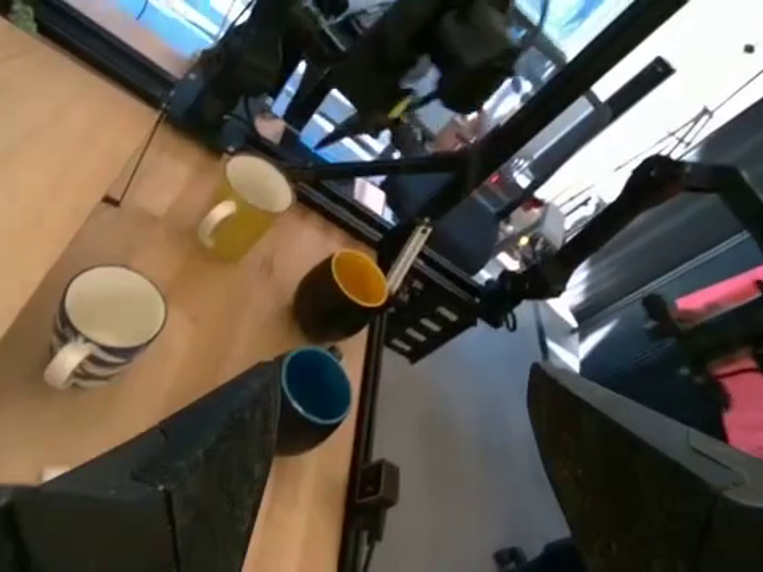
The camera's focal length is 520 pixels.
Input: How much lateral travel brings the tool tip in line with the handle at (75, 350)? Answer in cm. A rough figure will do. Use signs: + is left.
Output: 23
Input: How far must the end effector move forward until its tips are level with the blue-patterned mug? Answer in cm. A rough figure will do.
Output: 31
Input: Give me the side offset to the blue-patterned mug, measured from the fingertips. Answer in cm. A rough figure will do. Positive means left.
Output: 22
Input: How far is it, along the gripper's heading, from the fingertips to the handle at (75, 350)? Answer in cm. A rough figure will do.
Output: 27
